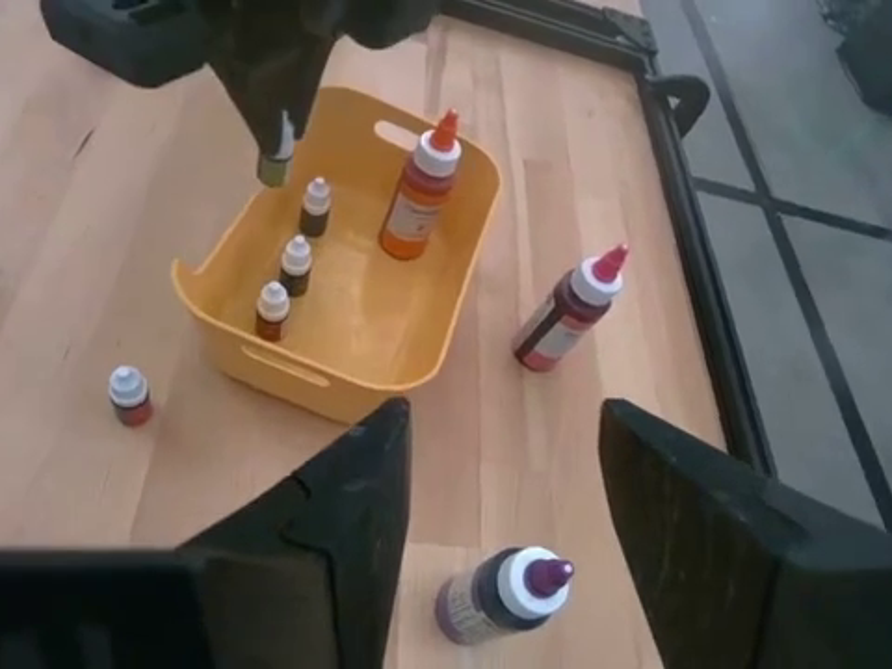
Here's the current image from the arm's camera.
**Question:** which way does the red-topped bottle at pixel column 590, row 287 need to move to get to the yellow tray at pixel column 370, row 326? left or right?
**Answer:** Left

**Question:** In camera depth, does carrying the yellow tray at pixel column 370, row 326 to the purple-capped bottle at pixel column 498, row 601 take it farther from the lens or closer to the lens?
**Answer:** Closer

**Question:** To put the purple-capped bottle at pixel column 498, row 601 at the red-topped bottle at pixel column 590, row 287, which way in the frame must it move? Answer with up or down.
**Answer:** Up

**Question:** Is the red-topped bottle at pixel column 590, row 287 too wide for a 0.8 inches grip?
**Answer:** Yep

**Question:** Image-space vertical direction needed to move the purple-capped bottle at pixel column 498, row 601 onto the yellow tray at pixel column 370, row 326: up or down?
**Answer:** Up

